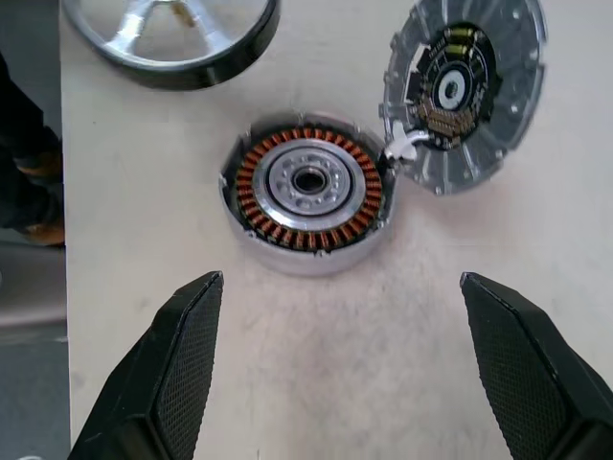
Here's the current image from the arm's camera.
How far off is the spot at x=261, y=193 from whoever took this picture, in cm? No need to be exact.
19 centimeters
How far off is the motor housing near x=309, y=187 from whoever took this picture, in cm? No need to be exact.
20 centimeters
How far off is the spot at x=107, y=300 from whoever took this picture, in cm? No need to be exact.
18 centimeters
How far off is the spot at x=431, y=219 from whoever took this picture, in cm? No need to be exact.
22 centimeters
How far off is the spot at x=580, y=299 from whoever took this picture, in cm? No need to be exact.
20 centimeters
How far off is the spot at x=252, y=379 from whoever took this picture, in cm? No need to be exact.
17 centimeters
